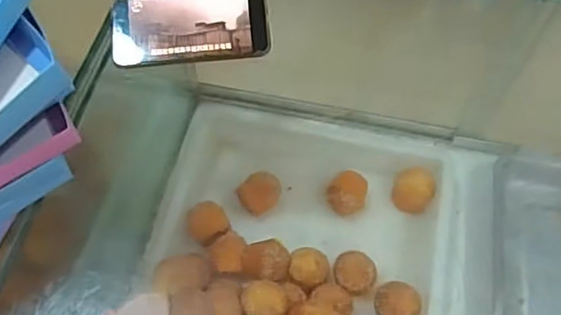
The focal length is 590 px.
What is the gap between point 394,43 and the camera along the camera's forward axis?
1684 millimetres

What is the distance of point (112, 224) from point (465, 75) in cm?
114.5

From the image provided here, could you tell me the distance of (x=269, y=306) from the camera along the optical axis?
698mm

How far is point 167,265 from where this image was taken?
0.739 meters

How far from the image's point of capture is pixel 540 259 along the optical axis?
852 millimetres

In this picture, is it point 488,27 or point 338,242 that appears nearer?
point 338,242

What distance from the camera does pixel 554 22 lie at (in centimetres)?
142.1

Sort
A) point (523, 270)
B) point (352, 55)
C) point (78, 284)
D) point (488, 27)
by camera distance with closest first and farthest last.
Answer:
point (78, 284)
point (523, 270)
point (488, 27)
point (352, 55)

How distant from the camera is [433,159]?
0.877m

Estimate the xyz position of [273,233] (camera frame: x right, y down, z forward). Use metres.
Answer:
(-0.012, 0.110, 0.863)

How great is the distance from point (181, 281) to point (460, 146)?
489mm

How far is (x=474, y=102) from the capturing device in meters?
1.622

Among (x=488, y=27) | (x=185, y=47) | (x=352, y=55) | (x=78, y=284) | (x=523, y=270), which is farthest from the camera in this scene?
(x=352, y=55)

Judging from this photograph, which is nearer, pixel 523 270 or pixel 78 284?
pixel 78 284

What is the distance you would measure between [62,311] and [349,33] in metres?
1.228

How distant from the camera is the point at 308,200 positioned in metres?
0.873

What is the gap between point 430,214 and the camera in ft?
2.867

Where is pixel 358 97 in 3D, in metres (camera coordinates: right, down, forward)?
(0.227, -0.179, 1.767)

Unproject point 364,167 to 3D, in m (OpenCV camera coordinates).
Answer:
(0.123, 0.015, 0.886)

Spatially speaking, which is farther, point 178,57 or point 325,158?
point 325,158

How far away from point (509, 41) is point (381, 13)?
346mm

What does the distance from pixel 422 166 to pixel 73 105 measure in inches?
20.64

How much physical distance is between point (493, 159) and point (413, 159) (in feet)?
0.394
